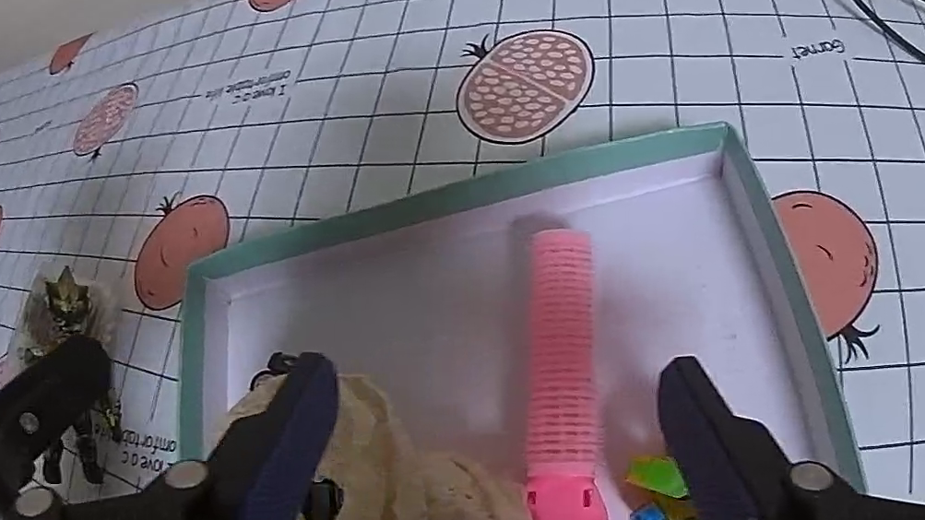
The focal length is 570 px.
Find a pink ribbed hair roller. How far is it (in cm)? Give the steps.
Pixel: (560, 364)
Opposite edges: (529, 394), (597, 390)
Size in the image = √((597 - 529)² + (394 - 390)²) = 68 px
Physical size ≈ 2.1 cm
Distance = focal length × physical size / size in the image = 570 × 2.1 / 68 = 17.6 cm
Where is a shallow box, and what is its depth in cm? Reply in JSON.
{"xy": [456, 198], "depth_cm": 21.3}
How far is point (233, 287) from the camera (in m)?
0.23
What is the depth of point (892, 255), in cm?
18.1
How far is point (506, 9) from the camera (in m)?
0.29
